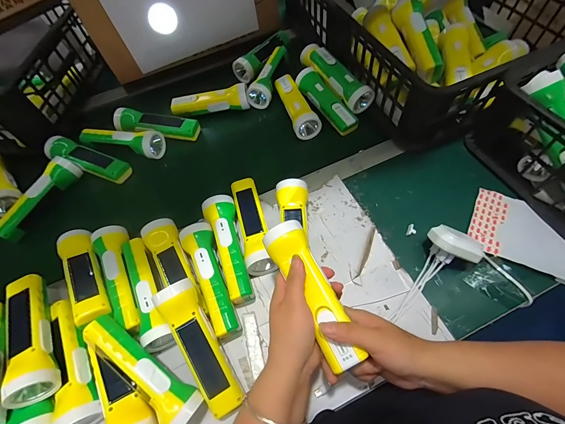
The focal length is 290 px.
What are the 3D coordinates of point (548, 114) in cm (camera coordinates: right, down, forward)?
(35.2, -12.9, 38.5)

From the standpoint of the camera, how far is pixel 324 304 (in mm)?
313

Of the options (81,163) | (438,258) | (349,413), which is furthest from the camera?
(81,163)

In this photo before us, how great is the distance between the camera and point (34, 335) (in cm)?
36.7

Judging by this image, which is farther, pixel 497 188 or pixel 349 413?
pixel 497 188

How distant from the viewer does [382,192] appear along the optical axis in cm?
51.1

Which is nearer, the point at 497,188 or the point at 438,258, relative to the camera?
the point at 438,258

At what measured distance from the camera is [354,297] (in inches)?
16.67

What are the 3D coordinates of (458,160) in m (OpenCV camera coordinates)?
(0.318, -0.092, 0.525)

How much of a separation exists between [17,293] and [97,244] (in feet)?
0.37

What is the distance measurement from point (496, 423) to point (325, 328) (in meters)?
0.14

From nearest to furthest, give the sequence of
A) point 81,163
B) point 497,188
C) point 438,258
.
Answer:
1. point 438,258
2. point 497,188
3. point 81,163

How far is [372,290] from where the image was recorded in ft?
1.40

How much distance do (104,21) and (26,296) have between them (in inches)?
19.84

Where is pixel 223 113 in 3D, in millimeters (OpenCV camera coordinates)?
(-133, -222, 658)

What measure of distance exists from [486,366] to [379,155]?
37.4cm

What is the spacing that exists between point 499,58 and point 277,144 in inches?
17.83

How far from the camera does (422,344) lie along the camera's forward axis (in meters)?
0.29

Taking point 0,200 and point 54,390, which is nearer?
point 54,390

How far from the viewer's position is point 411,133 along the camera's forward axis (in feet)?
1.66

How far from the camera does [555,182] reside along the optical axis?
0.43 meters

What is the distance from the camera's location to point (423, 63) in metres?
0.47

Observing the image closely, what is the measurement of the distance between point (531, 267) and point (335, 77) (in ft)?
1.50
